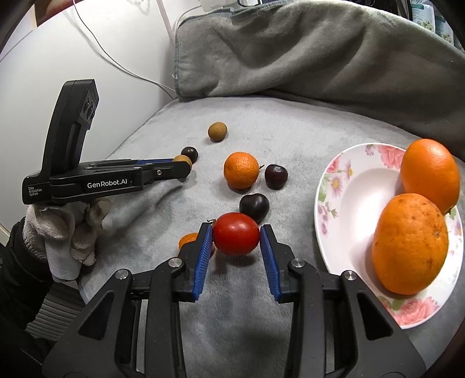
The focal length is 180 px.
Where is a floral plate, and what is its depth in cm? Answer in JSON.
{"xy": [349, 198], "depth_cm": 13.5}
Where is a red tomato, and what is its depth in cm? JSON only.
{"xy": [236, 237], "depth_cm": 11.2}
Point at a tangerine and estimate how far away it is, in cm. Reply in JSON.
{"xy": [241, 170], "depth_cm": 16.9}
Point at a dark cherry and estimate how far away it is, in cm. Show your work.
Position in the image: (253, 207)
Opposite edges: (242, 197), (267, 213)
Span in the image = √((267 − 242)² + (213 − 197)²) = 30 px
Real span ≈ 2.6 cm
Depth = focal length × real span / span in the image = 180 × 2.6 / 30 = 15.6 cm
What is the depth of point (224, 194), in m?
0.187
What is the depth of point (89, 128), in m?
0.151
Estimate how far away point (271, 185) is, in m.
0.176
